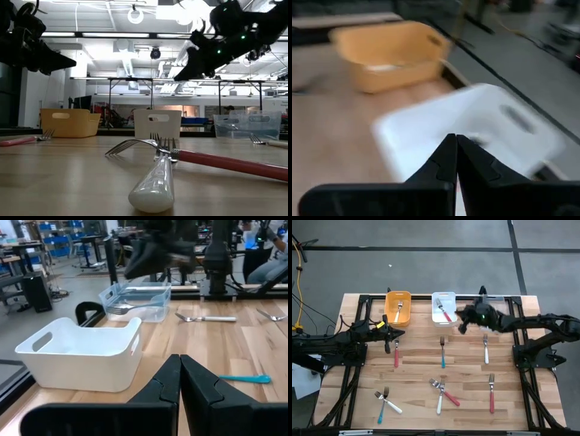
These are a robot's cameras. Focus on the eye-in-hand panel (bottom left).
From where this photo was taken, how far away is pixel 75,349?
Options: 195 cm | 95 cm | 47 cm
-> 47 cm
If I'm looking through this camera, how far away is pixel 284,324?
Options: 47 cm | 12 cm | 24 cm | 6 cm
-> 47 cm
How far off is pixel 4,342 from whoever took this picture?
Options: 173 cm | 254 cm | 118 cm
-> 254 cm
